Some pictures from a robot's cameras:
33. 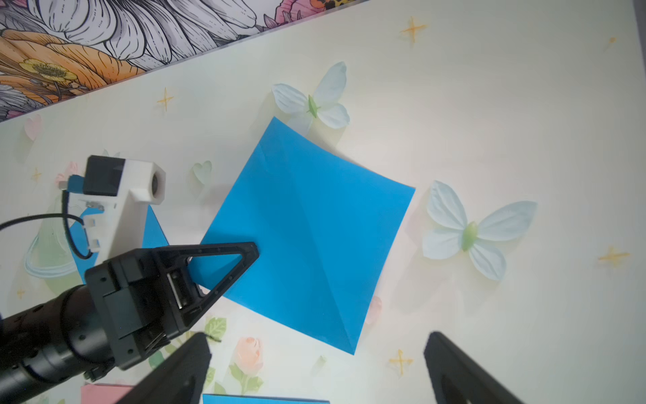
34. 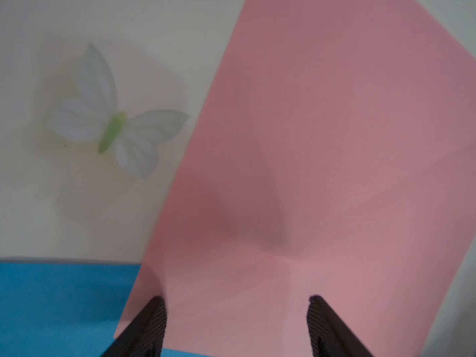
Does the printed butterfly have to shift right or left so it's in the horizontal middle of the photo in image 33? Left.
